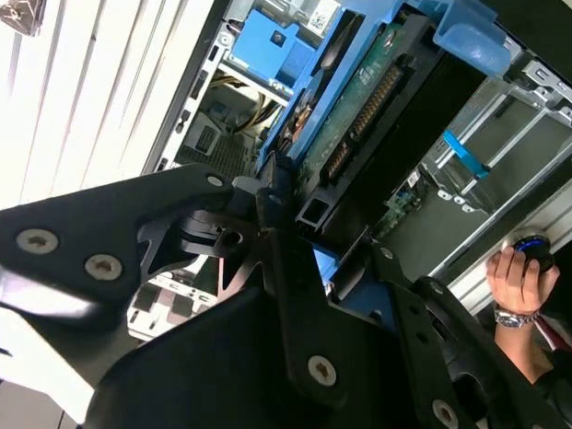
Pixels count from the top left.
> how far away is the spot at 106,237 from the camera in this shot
7.4 cm.
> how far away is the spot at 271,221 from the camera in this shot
10.5 cm.
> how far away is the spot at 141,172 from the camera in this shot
34.6 cm.
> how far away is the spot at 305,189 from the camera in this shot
12.7 cm.
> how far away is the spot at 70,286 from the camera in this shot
6.2 cm.
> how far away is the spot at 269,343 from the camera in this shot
7.1 cm.
